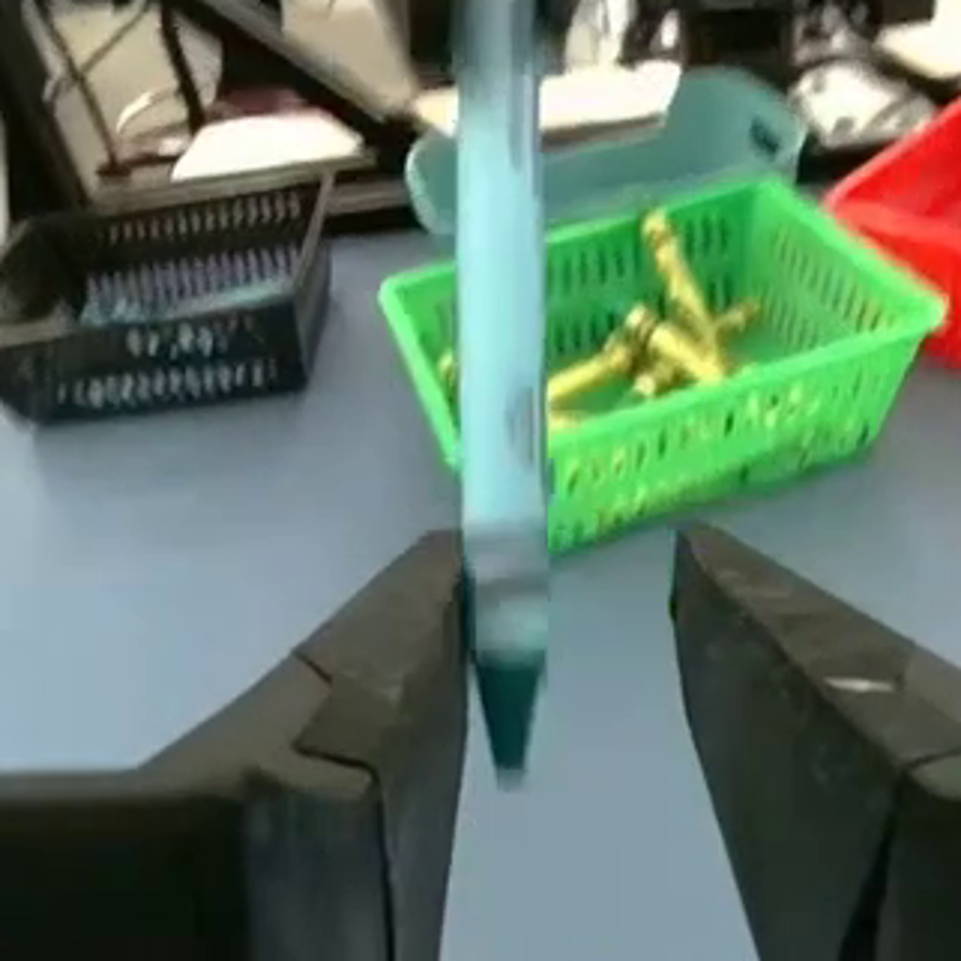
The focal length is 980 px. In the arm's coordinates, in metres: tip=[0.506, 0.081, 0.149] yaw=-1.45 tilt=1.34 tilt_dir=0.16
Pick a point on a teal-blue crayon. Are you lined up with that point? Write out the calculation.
Teal-blue crayon: pixel (498, 333)
Where the gripper would land if it went straight down: (568, 583)
Gap right in the picture ≈ -0.003 m
Gap up in the picture ≈ 0.006 m
Picture right, in the arm's axes = (cos(yaw), sin(yaw)) = (cos(-1.45), sin(-1.45)) = (0.121, -0.993)
Picture up, in the arm's axes = (-sin(yaw), cos(yaw)) = (0.993, 0.121)
Move = gap right * picture right + gap up * picture up = -0.003 * (0.121, -0.993) + 0.006 * (0.993, 0.121) = (0.006, 0.004) m
Goal = tip + move = (0.506, 0.081) + (0.006, 0.004) = (0.512, 0.085) m
Length of the move = sqrt(0.006^2 + 0.004^2) = 0.007 m
Lined up (within 0.02 m)? 0.007 < 0.02, so yes
